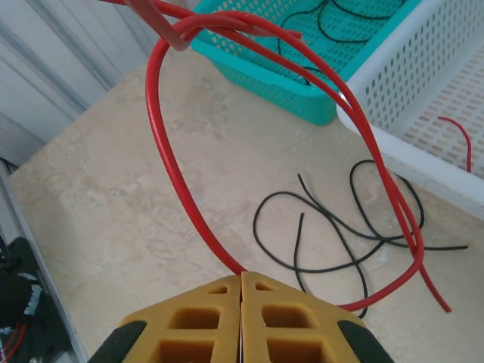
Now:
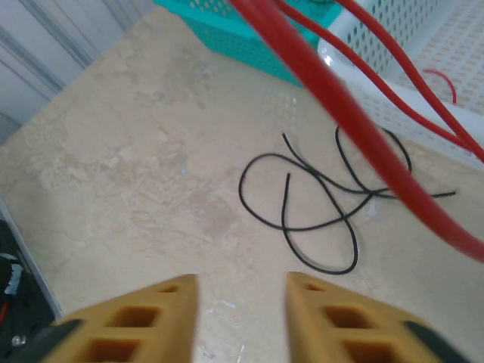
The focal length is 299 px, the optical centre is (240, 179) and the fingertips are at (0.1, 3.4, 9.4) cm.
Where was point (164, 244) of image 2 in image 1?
[178, 275]
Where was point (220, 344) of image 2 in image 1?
out of view
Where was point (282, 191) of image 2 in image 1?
[295, 231]
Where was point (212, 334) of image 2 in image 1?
out of view
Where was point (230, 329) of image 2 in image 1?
out of view
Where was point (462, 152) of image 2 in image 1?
[474, 206]
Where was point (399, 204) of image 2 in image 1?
[409, 253]
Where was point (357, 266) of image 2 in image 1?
[367, 314]
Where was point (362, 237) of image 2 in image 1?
[373, 283]
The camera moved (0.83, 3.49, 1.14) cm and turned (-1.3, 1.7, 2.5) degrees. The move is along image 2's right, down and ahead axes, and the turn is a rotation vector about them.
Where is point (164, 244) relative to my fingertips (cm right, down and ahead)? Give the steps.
Same point in image 1: (178, 275)
Lens distortion: small
Corrected for the turn = (178, 275) rotated by (1.3, -1.7, -2.5) degrees = (173, 271)
Shift in y = 271 - 244 = 27 px
Pixels from centre = 271 - 179 = 92 px
Depth = (focal length * move down - pixels from centre * move ahead) / shift = (299 * 3.49 - 92 * 1.14) / 27 = (1043.51 - 104.88) / 27 = 938.63 / 27 = 34.8 cm
Right of the camera = (x - centre x) * depth / focal length = (164 - 240) * 34.8 / 299 = -8.8 cm
Down from the camera = (y - centre y) * depth / focal length = (244 - 179) * 34.8 / 299 = 7.6 cm
From the fingertips = (right, down, depth) - fingertips = (-8.8, 7.6, 34.8) - (0.1, 3.4, 9.4) = (-8.9, 4.2, 25.4) cm
Would the fingertips close on that exact spot? no
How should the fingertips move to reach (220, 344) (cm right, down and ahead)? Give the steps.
Same point in image 1: out of view, so can't triangulate
Depth ~ 27.7 cm
Right of the camera = (x - centre x) * depth / focal length = (220 - 240) * 27.7 / 299 = -1.9 cm
Down from the camera = (y - centre y) * depth / focal length = (344 - 179) * 27.7 / 299 = 15.3 cm
From the fingertips = (right, down, depth) - fingertips = (-1.9, 15.3, 27.7) - (0.1, 3.4, 9.4) = (-2.0, 11.9, 18.3) cm
Would the fingertips close on that exact spot? no
